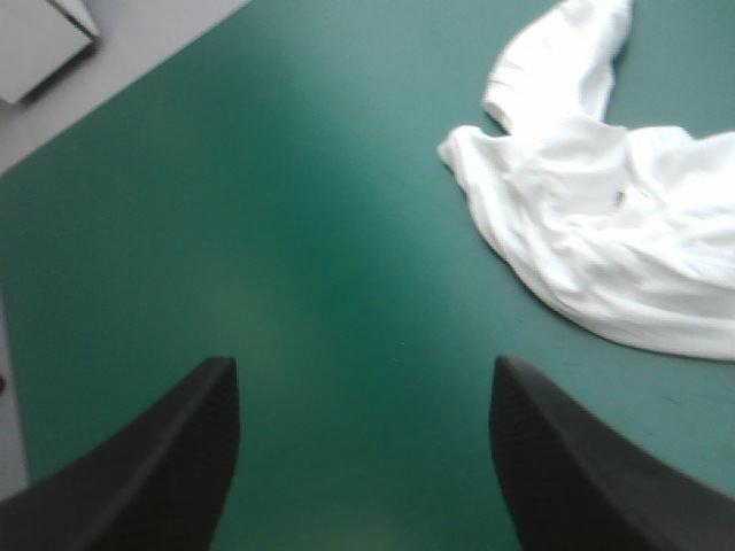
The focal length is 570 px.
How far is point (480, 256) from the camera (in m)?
0.436
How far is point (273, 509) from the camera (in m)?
0.428
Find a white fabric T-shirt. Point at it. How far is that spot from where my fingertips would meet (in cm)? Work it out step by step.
Where the fingertips would meet: pixel (370, 396), depth ~ 12.0 cm
White fabric T-shirt: pixel (611, 218), depth ~ 40.9 cm
Ahead = object depth - fingertip depth = 40.9 - 12.0 = 28.9 cm
Right of the fingertips ~ 17.6 cm
Down from the fingertips ~ -5.2 cm
Total distance = sqrt(ahead**2 + right**2 + down**2) = sqrt(28.9**2 + 17.6**2 + (-5.2)**2) = 34.2 cm
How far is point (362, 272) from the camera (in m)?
0.468
